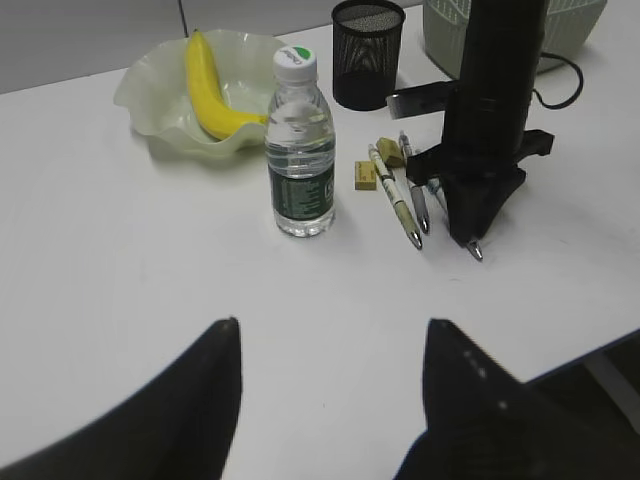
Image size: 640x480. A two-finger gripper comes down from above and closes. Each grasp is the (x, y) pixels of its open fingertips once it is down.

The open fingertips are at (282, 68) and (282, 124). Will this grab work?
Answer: Yes

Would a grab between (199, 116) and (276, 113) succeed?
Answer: No

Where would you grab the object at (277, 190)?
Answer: [[259, 101], [333, 98]]

